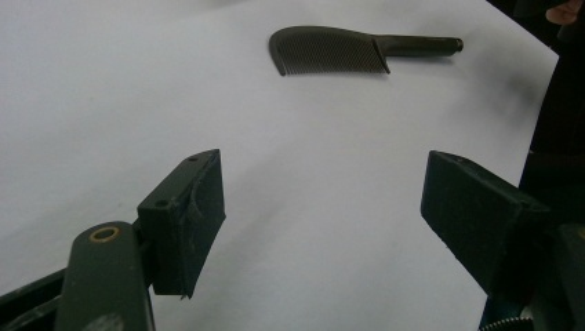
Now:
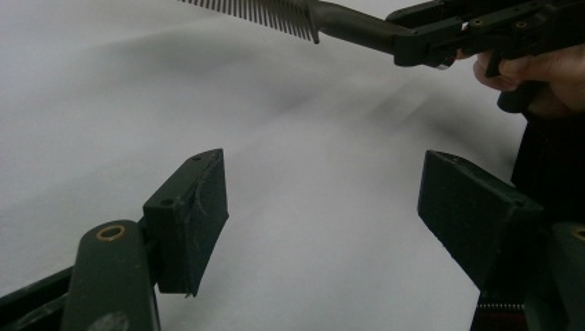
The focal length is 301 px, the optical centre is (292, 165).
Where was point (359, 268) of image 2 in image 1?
[373, 228]
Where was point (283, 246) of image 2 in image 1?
[297, 209]
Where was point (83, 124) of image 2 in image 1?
[111, 108]
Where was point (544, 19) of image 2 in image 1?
out of view
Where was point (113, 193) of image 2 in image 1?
[140, 165]
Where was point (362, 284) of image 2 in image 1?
[376, 243]
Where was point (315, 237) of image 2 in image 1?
[328, 201]
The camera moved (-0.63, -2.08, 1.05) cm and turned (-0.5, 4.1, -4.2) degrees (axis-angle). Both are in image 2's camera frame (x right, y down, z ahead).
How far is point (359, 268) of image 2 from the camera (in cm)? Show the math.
Same point in image 1: (373, 228)
Lens distortion: small
Corrected for the turn = (373, 228) rotated by (0.5, -4.1, 4.2) degrees = (346, 229)
Disparity in y = 229 - 268 = -39 px
Pixels from centre = 229 - 165 = 64 px
Depth = (focal length · move down - pixels from centre · move ahead) / disparity = (301 · (-2.08) - 64 · 1.05) / (-39) = (-626.08 - 67.2) / (-39) = -693.28 / (-39) = 17.8 cm
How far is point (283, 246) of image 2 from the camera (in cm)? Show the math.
Same point in image 1: (297, 209)
Lens distortion: small
Corrected for the turn = (297, 209) rotated by (0.5, -4.1, 4.2) degrees = (272, 206)
Disparity in y = 206 - 246 = -40 px
Pixels from centre = 206 - 165 = 41 px
Depth = (focal length · move down - pixels from centre · move ahead) / disparity = (301 · (-2.08) - 41 · 1.05) / (-40) = (-626.08 - 43.05) / (-40) = -669.13 / (-40) = 16.7 cm
